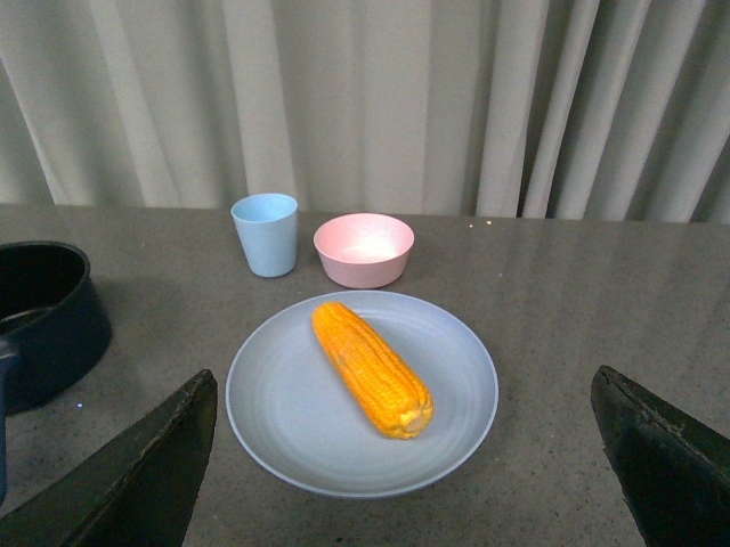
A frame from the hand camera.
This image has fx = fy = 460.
Prompt: distance from camera to the corn at (371, 368)? Round it. Reply in plain English.
Response: Its depth is about 0.36 m.

Prompt: What is the depth value of the surface at (570, 350)? Round it. Reply in plain English.
Response: Its depth is about 0.45 m.

Prompt: Of the surface at (341, 121) and the surface at (317, 407), is the latter farther from the camera? (Y/N)
Response: N.

Prompt: i need the depth for the surface at (65, 345)
Round it. Reply in plain English.
Response: 0.40 m from the camera.

Prompt: The corn at (371, 368) from the surface at (530, 438), distance? Round it. Reply in plain English.
Response: It comes to 0.14 m.

Prompt: I want the one farther from the camera, the surface at (89, 394) or the surface at (600, 192). Reply in plain English.
Response: The surface at (600, 192) is the more distant one.

Prompt: Tell me how far into the scene the surface at (530, 438) sits, measured from the camera. Round it. Reply in plain English.
Response: 0.36 m.

Prompt: The surface at (89, 394) to the surface at (317, 407), how far? Round it. Reply in plain English.
Response: The distance is about 0.21 m.

